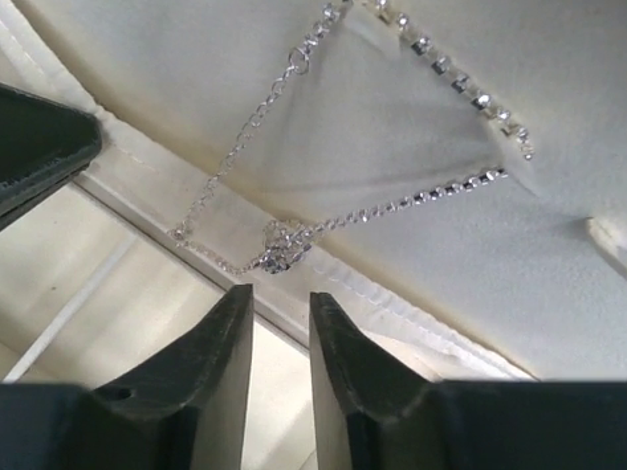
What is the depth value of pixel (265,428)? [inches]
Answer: 10.1 in
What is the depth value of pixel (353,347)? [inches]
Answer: 3.9 in
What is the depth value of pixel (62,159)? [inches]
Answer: 5.0 in
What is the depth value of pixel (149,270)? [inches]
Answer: 9.2 in
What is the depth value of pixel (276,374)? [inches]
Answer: 10.0 in
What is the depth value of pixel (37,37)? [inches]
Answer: 5.5 in
